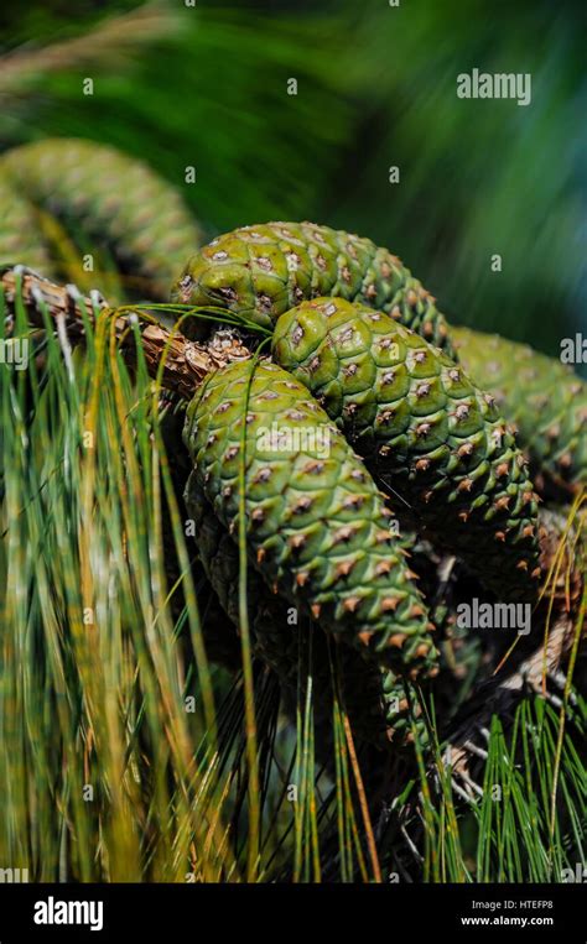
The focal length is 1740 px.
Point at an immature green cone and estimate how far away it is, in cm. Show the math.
Position in the image: (306, 512)
Edges: (212, 374), (420, 671)
Size in the image = sqrt((420 - 212)^2 + (671 - 374)^2) = 363 px
Real size: about 11.0 cm
Depth = focal length * real size / size in the image = 1740 * 11.0 / 363 = 52.7 cm
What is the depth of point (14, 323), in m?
0.554
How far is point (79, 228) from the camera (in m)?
0.747
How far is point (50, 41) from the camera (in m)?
0.768
